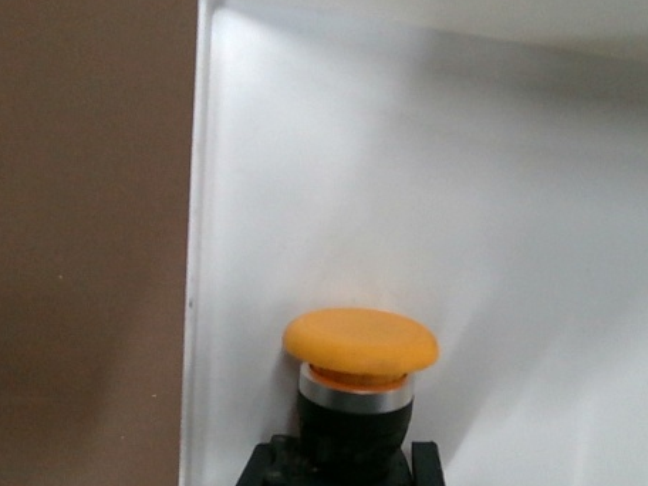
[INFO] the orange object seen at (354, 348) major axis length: 3.9 centimetres
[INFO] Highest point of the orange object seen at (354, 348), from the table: 24.1 centimetres
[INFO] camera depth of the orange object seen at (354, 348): 13.0 centimetres
